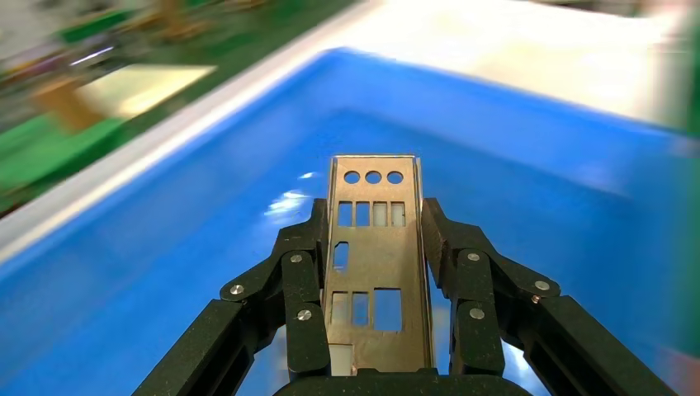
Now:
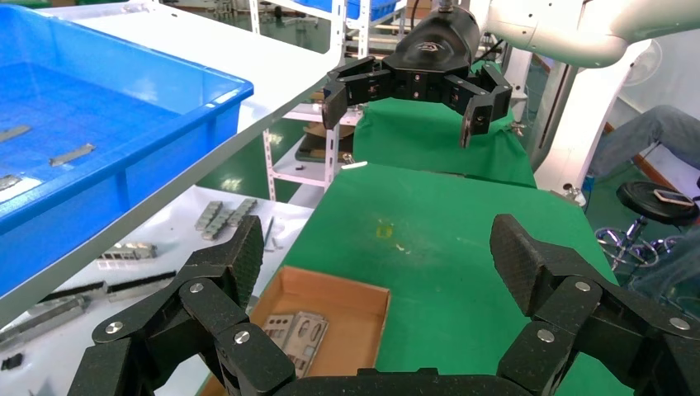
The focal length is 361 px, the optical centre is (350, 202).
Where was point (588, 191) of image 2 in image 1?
out of view
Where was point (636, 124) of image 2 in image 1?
out of view
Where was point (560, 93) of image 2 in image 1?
out of view
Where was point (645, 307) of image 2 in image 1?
on the gripper
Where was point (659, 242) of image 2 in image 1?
out of view
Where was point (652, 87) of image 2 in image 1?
out of view
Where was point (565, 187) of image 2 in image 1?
out of view
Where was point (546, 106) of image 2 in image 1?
out of view
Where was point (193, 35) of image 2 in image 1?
[428, 14]
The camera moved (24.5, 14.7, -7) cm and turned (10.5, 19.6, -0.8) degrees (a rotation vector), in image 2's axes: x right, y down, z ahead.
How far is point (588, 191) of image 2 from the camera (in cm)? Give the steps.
Same point in image 1: out of view, so can't triangulate
Estimated depth: about 196.6 cm
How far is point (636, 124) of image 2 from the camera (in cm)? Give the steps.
Same point in image 1: out of view, so can't triangulate
Estimated depth: about 180.9 cm
